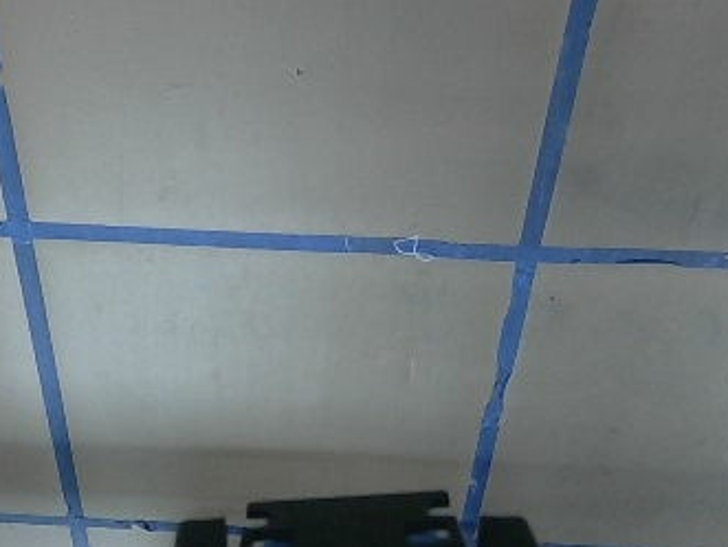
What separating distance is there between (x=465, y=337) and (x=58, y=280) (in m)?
0.205

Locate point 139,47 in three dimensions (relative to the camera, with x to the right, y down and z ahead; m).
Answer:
(-0.092, -0.093, 0.405)

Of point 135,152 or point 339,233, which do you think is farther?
point 339,233

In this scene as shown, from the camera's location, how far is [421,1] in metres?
0.394

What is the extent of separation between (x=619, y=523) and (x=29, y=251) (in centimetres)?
37.9

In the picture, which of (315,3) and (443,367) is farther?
(443,367)

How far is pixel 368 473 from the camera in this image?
0.596 m

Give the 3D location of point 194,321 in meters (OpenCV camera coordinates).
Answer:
(-0.086, 0.025, 0.513)

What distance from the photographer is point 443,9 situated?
15.62 inches

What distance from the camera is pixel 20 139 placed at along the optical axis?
435mm

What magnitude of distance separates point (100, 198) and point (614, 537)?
37.7 cm

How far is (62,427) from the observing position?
568mm

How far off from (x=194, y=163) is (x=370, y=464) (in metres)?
0.228

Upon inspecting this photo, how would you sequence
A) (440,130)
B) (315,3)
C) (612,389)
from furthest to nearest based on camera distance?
(612,389), (440,130), (315,3)

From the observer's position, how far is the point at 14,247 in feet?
1.565

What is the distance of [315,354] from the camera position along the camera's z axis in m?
0.530

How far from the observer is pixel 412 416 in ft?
1.846

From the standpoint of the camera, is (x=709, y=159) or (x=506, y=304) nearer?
(x=709, y=159)

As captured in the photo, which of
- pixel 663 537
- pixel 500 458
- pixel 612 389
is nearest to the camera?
pixel 612 389

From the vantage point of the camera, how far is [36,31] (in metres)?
0.399

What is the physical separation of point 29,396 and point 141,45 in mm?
237

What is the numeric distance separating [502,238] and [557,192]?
0.035 metres

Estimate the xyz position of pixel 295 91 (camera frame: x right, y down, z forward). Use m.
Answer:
(-0.028, -0.076, 0.421)
